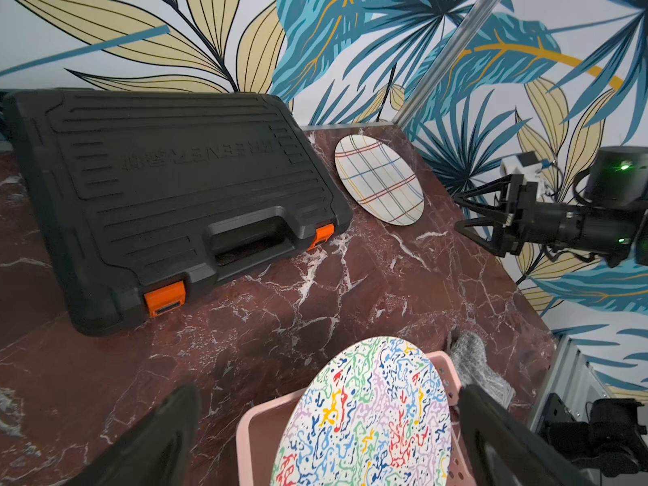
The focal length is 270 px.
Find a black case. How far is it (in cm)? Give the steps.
Location: (185, 188)
Edges: (38, 221), (302, 132)
Size in the image = sqrt((302 - 38)**2 + (221 - 132)**2) = 279 px
True size ~ 35.7 cm
Distance = focal length * true size / size in the image = 270 * 35.7 / 279 = 34.5 cm
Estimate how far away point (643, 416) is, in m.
0.40
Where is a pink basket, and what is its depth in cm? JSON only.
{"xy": [261, 432], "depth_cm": 31.4}
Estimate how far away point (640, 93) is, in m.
0.52
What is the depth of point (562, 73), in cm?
58.9
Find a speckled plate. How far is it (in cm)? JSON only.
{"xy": [366, 432], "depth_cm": 30.9}
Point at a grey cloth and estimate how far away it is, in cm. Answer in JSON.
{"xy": [469, 353], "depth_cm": 47.2}
